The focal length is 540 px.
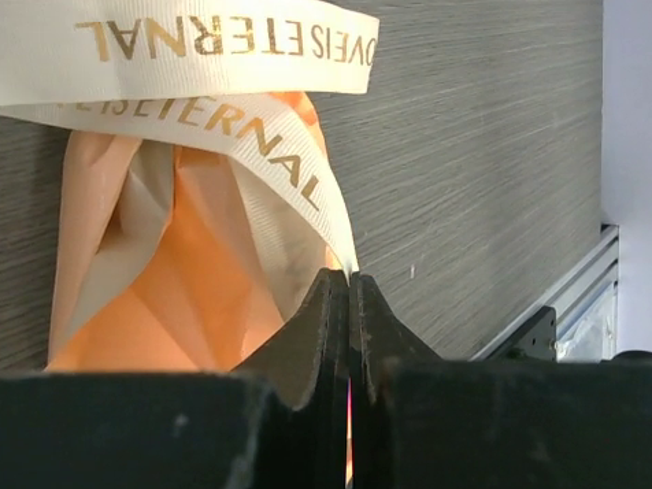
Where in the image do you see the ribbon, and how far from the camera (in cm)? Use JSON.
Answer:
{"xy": [181, 43], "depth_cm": 12.9}

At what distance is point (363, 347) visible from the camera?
0.307 ft

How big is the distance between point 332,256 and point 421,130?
0.20 m

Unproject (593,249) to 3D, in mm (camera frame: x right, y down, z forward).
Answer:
(298, 6, 579)

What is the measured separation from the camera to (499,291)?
42.6cm

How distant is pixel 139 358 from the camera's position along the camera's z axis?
175 millimetres

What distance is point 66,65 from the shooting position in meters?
0.13

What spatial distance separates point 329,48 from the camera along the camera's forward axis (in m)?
0.15

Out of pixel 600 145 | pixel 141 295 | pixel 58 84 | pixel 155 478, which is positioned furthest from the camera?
pixel 600 145

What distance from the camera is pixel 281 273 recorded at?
0.15 meters

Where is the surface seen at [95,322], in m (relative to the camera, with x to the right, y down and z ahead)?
(-0.069, 0.023, 0.167)

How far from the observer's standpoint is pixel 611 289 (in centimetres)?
63.0

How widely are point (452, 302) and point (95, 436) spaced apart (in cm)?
36.1

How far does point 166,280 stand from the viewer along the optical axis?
0.550 feet

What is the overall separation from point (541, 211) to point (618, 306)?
27.3 centimetres

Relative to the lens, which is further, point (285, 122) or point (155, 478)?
point (285, 122)

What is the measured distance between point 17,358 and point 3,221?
4.6cm

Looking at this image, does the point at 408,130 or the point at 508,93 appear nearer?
the point at 408,130
